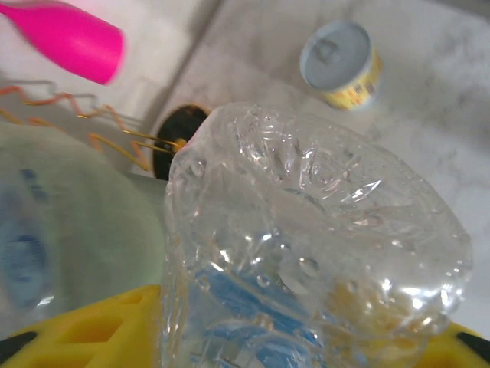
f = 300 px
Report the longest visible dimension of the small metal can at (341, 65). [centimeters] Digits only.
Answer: 9.3
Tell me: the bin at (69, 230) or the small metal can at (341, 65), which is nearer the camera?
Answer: bin
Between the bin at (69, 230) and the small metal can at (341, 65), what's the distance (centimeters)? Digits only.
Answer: 28.4
